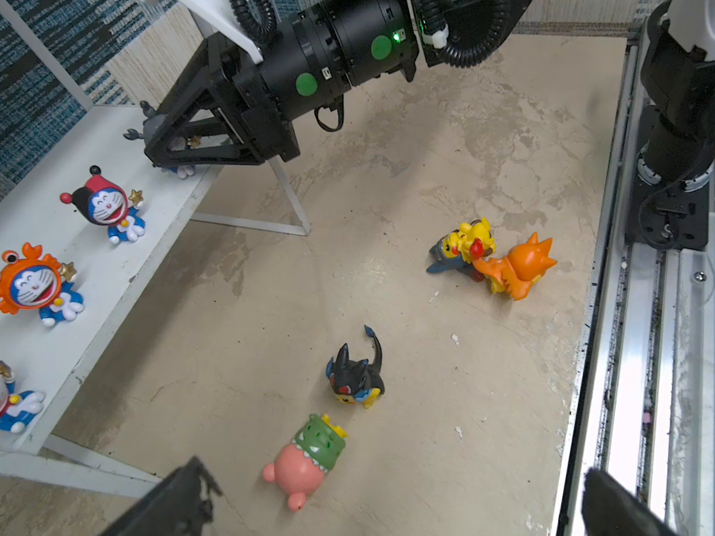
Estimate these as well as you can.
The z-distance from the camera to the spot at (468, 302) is 38.9cm.
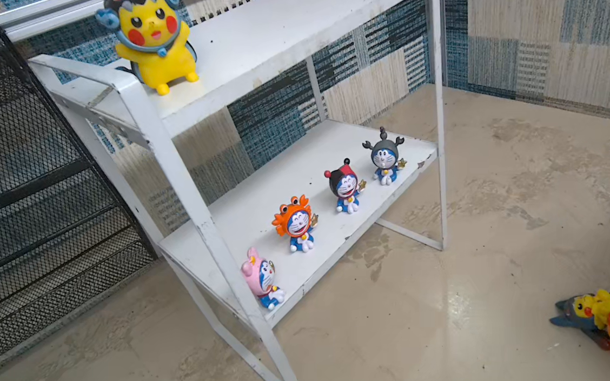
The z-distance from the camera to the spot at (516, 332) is 38.8cm.
